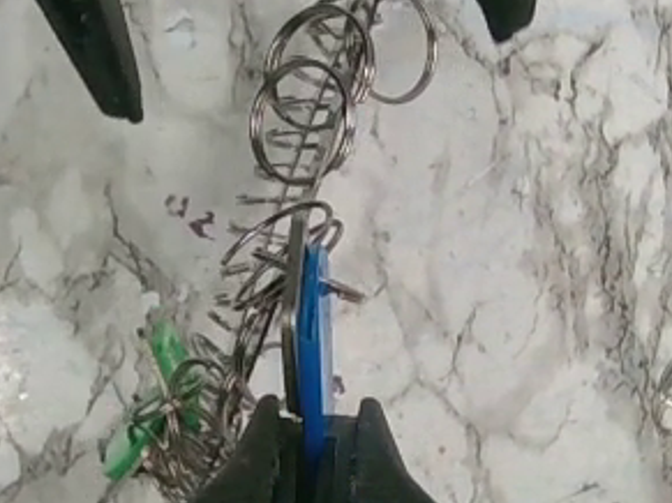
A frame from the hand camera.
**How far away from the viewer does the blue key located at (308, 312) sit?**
0.120 m

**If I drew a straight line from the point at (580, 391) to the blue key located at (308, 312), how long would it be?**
0.273 m

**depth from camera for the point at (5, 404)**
0.329 m

